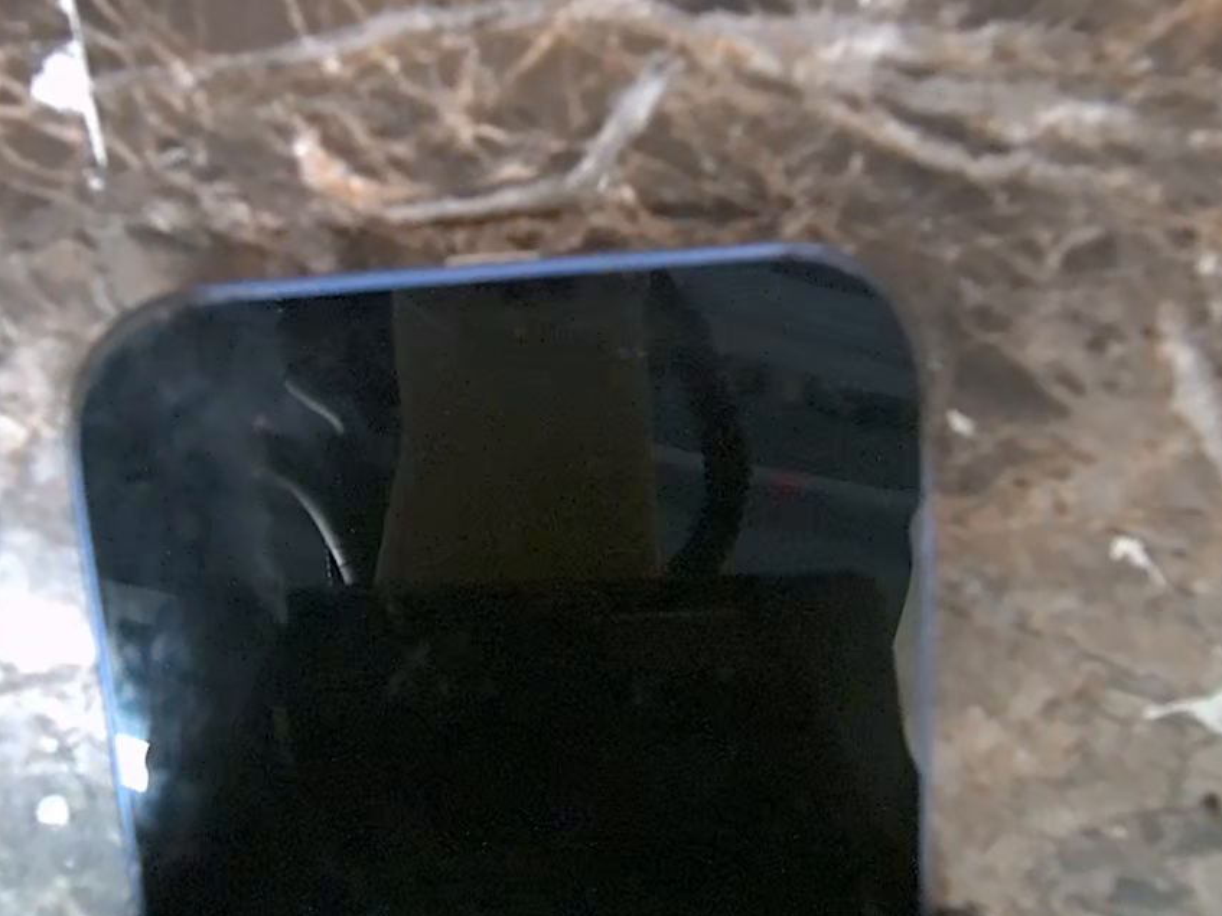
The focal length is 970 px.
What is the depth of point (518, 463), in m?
0.086
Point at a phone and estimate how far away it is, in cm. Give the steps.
Position in the image: (508, 567)
Endpoints: (116, 771), (919, 771)
Apparent size = 919 - 116 = 803 px
Physical size ≈ 7.4 cm
Depth = focal length · physical size / apparent size = 970 · 7.4 / 803 = 8.9 cm
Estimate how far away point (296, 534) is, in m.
0.087
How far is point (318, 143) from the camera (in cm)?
8.3
